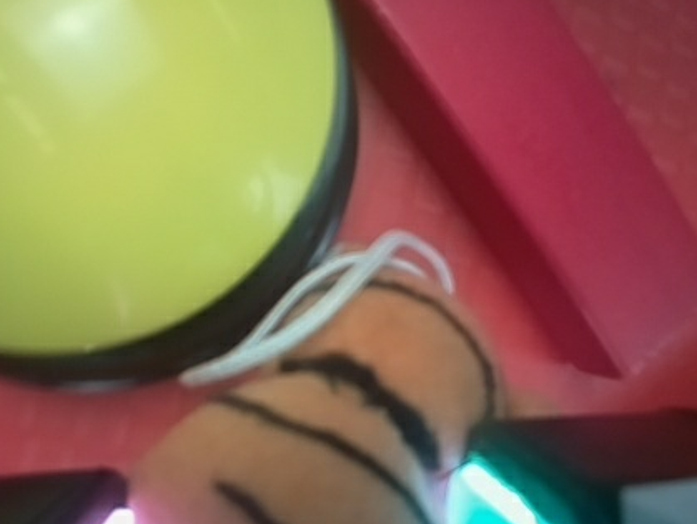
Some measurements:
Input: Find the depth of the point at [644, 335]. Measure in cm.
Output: 10.3
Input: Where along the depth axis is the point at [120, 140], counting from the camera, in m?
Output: 0.062
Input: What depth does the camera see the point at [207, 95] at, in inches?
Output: 2.6
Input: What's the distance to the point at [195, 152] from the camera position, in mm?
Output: 65
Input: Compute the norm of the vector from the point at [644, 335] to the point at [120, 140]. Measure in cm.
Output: 9.4
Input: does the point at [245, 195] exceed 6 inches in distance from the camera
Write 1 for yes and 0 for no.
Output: 0
